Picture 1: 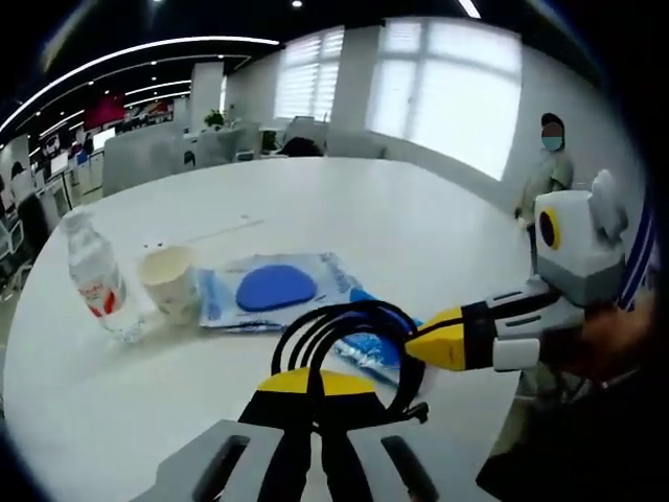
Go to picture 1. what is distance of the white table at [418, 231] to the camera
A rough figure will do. around 22 inches
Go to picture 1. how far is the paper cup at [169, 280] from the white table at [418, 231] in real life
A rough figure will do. around 22 inches
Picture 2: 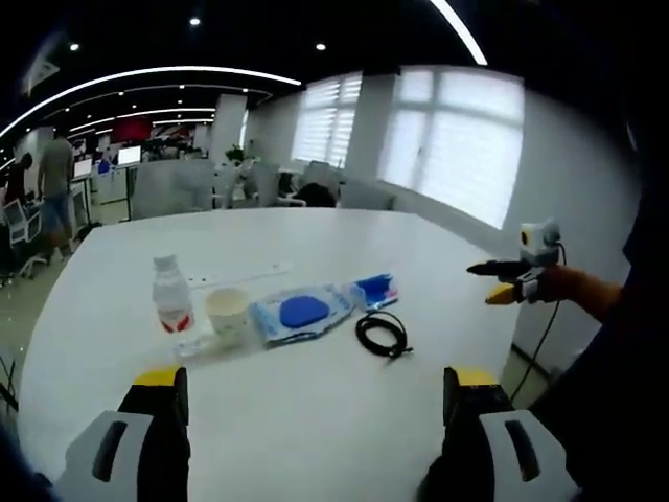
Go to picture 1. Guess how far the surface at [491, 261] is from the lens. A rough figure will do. around 19 inches
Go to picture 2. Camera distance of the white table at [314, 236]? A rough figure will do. around 34 inches
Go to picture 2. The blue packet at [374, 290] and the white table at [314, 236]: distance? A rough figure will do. around 16 inches
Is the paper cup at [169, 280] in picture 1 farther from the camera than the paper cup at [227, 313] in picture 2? no
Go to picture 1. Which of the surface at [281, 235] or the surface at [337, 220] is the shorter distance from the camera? the surface at [281, 235]
